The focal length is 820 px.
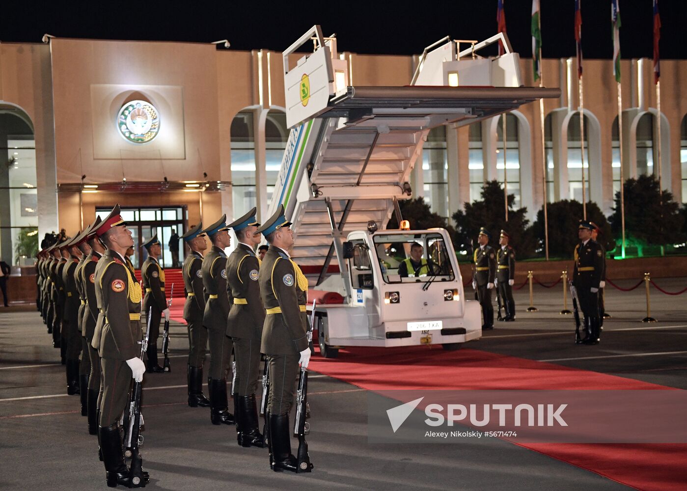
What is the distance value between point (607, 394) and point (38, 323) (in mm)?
17326

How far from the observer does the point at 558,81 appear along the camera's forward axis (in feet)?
136

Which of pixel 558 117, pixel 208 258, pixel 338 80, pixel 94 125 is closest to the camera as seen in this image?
pixel 208 258

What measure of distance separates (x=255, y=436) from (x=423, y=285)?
5.34m

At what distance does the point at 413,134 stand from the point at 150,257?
4.77 meters

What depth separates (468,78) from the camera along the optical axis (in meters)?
12.5

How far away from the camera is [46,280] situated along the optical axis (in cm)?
1717

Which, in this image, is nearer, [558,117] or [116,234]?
[116,234]

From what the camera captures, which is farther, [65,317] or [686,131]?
[686,131]

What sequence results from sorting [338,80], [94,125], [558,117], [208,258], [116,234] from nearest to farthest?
1. [116,234]
2. [208,258]
3. [338,80]
4. [94,125]
5. [558,117]

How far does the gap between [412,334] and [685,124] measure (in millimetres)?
37804

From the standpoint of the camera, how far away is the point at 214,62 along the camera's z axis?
36344 millimetres

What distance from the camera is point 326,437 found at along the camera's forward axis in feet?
25.2

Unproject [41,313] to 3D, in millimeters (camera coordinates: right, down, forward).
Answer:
(-7572, 1696, 20609)

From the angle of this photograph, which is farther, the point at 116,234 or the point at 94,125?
the point at 94,125

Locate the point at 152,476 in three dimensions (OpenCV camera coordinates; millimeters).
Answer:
(-1549, 1874, 6656)

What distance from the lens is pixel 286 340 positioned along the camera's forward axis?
6504mm

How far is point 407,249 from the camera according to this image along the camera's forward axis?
1347 centimetres

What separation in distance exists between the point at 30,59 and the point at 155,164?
6.76m

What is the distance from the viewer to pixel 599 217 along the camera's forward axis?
36.6 meters

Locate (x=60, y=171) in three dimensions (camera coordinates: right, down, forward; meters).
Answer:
(-11.90, -3.11, 34.53)

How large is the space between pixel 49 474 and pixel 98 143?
30111 millimetres

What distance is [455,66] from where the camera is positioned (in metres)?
12.6
